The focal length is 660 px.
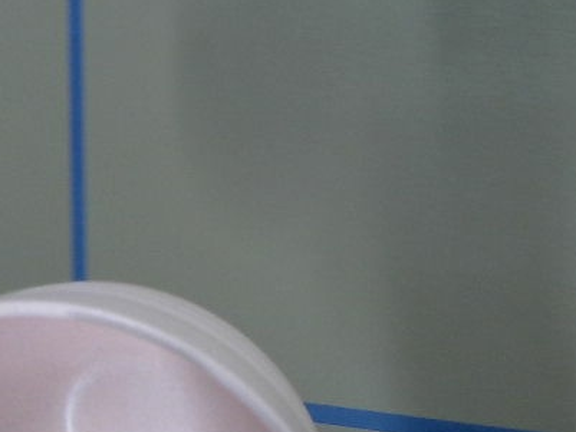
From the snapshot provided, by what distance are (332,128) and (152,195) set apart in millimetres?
117

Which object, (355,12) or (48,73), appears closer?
(355,12)

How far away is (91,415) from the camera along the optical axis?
0.211 m

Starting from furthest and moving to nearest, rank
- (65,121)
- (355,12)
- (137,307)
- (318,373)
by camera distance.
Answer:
(65,121)
(318,373)
(355,12)
(137,307)

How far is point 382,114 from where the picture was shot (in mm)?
347

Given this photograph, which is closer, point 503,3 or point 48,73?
point 503,3

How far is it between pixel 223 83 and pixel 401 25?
0.343ft

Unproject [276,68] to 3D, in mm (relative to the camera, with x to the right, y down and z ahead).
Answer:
(-6, -82, 364)

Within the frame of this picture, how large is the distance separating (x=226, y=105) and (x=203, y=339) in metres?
0.225

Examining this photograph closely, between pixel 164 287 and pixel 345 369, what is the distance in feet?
0.382

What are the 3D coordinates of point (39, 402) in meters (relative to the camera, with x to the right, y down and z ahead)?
(-0.076, 0.057, 0.205)

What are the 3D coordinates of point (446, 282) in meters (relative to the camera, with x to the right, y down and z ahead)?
(0.081, 0.034, 0.344)

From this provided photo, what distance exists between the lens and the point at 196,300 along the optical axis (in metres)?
0.390

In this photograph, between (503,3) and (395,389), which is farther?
(395,389)

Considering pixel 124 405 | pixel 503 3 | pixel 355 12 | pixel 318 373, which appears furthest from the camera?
pixel 318 373

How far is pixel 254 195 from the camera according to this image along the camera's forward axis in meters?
0.374

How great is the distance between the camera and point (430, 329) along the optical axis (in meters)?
0.349

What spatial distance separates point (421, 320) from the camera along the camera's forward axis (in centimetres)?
35.0

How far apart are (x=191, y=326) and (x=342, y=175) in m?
0.196

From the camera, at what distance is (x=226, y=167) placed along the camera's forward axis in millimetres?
378

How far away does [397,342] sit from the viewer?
355mm

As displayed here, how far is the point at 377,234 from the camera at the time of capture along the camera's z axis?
35.4cm

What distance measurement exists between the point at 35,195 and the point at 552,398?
0.321 meters
